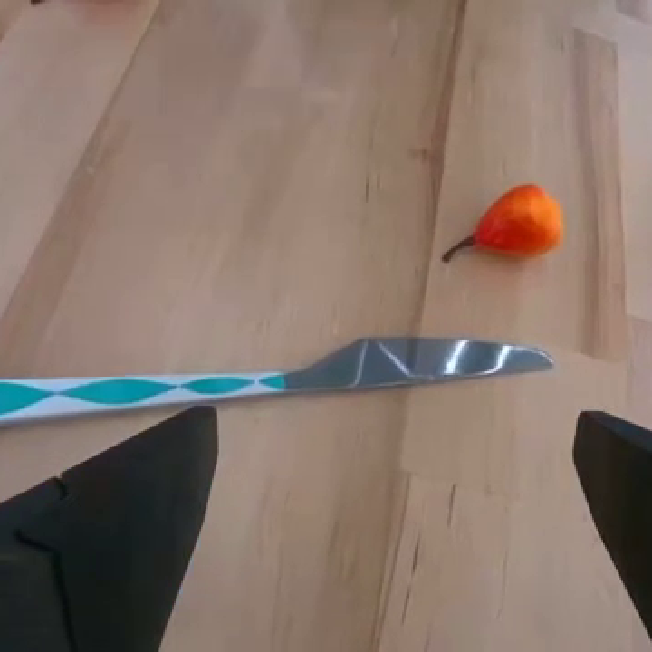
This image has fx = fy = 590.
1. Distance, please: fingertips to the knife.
0.100 m
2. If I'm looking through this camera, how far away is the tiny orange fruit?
0.233 m
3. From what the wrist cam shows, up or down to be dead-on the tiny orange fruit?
up
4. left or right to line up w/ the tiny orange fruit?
right
